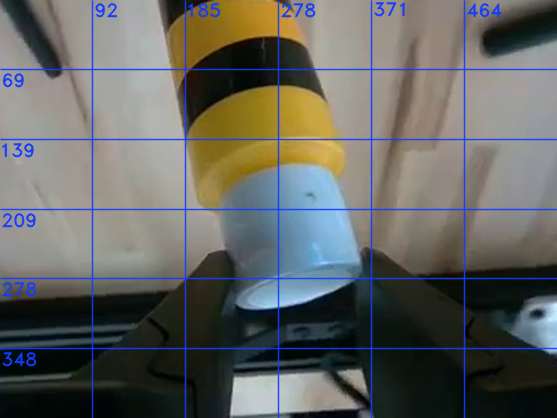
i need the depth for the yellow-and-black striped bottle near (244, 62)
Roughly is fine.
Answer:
approximately 104 mm
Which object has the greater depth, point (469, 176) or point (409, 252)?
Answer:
point (409, 252)
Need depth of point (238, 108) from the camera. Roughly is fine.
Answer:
approximately 100 mm
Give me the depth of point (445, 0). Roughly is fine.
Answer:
approximately 188 mm
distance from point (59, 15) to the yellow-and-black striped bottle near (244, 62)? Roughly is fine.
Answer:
approximately 113 mm
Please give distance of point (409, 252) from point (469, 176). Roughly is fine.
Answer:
approximately 60 mm
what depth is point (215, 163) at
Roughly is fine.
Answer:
approximately 100 mm
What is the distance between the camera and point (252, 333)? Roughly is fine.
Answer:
approximately 291 mm
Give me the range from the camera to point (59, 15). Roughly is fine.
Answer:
approximately 181 mm
